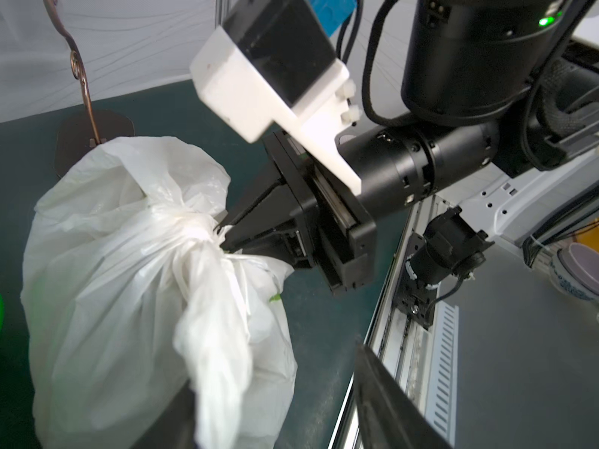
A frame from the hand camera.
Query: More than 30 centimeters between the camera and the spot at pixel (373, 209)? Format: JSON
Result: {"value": false}
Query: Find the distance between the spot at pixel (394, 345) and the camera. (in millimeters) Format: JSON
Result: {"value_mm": 396}
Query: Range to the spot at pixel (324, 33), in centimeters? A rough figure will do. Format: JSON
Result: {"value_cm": 9}
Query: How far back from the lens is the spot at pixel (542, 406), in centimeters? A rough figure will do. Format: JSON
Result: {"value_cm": 41}
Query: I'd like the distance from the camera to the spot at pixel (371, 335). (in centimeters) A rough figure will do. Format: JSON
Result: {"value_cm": 40}
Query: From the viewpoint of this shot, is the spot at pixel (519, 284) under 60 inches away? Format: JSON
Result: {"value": true}
